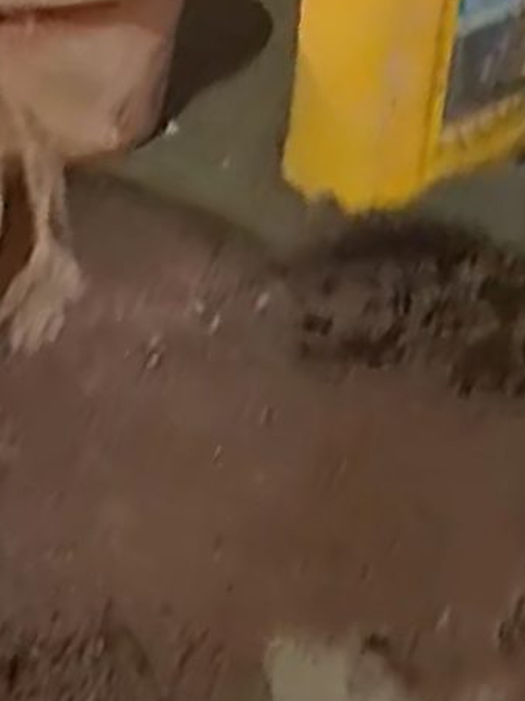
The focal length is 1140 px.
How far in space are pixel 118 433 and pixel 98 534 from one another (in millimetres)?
70

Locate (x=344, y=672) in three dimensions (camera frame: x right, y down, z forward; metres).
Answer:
(0.038, 0.148, 0.544)

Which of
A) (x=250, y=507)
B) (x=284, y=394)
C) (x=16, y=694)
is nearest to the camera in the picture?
(x=16, y=694)

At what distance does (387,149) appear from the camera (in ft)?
2.561

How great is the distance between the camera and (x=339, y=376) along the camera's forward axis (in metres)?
0.688

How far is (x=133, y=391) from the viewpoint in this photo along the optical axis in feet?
2.248

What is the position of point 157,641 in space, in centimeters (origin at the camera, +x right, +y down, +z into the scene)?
(-5.0, 13.6, 55.3)

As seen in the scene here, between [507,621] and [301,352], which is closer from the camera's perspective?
[507,621]

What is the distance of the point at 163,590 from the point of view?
577 mm

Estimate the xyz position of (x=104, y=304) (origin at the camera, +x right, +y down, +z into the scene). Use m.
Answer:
(-0.099, -0.029, 0.717)

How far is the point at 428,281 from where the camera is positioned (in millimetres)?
744

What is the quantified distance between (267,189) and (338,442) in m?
0.274

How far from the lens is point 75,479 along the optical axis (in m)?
0.636

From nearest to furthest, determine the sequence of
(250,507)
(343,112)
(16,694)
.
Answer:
1. (16,694)
2. (250,507)
3. (343,112)

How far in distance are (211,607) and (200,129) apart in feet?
1.569

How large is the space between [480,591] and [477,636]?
2.4 centimetres

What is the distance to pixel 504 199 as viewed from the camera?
793 millimetres

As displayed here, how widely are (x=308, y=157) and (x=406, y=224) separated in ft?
0.282

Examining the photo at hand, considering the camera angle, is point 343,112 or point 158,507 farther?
point 343,112

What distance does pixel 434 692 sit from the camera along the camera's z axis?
0.534 m

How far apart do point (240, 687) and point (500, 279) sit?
1.052 ft

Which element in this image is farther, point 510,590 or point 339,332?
point 339,332

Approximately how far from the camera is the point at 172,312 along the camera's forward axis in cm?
72.0
